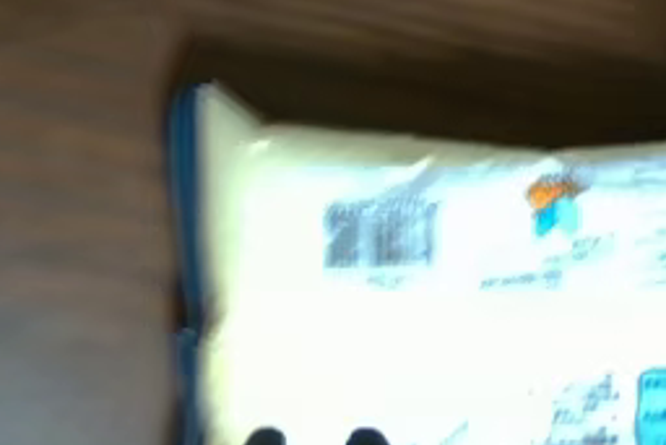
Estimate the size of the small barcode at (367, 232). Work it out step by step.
Real size ≈ 2.6 cm
Opposite edges: (326, 232), (433, 232)
Size in pixels = 433 − 326 = 107 px
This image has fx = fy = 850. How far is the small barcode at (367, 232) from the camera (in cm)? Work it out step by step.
Depth = focal length × real size ÷ size in pixels = 850 × 2.6 ÷ 107 = 20.7 cm
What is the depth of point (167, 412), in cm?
22.4
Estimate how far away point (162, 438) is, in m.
0.224
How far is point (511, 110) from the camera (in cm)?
25.7
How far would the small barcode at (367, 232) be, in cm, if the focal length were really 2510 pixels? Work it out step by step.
Depth = focal length × real size ÷ size in pixels = 2510 × 2.6 ÷ 107 = 61.0 cm
